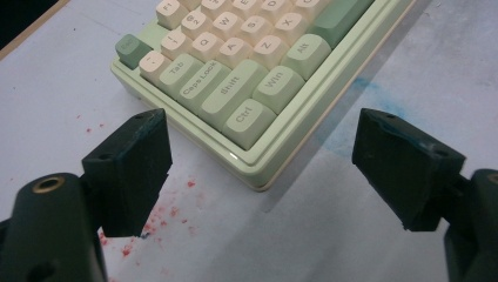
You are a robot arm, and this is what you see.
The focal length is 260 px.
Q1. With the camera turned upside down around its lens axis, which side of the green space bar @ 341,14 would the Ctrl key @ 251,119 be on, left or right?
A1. right

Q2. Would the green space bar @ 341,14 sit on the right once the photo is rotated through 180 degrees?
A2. no

